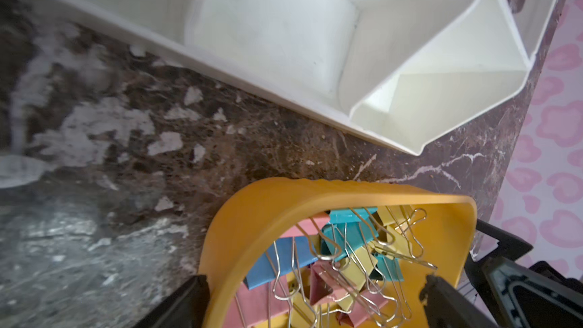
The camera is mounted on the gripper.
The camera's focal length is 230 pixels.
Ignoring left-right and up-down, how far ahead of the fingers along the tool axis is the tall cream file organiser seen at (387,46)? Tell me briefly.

About 5.8 centimeters.

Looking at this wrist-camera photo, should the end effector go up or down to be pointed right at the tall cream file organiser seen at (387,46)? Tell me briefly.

I'd say up.

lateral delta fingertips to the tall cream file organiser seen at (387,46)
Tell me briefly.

About 3.5 centimeters right.

